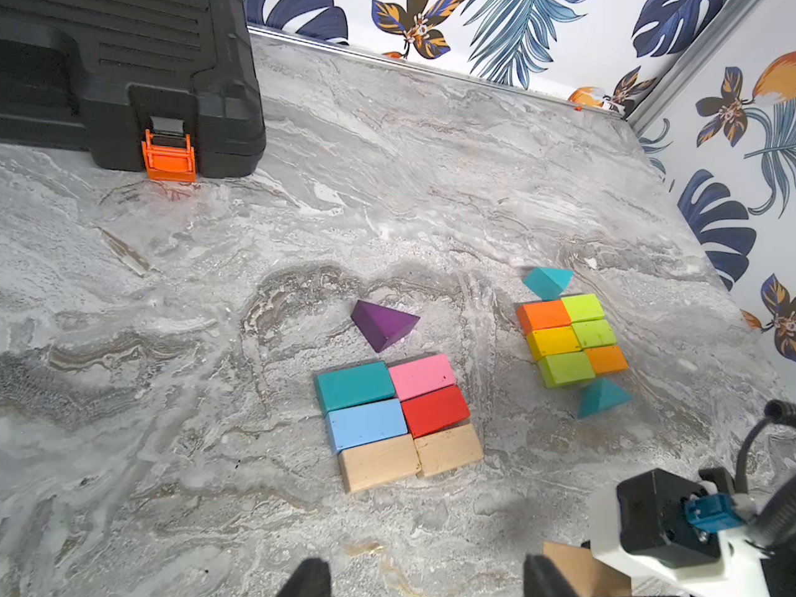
1. How wide does the hand have to open to take the purple triangle (inches)? Reply in plain English.
2.0 in or so.
2. Let me know the depth of the purple triangle. In inches, please. Reply in plain English.
The camera is 14.8 in from the purple triangle.
3. Kindly provide the distance between the marble table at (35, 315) and the purple triangle at (385, 323). In inches, please. Reply in plain English.
Close to 9.7 in.
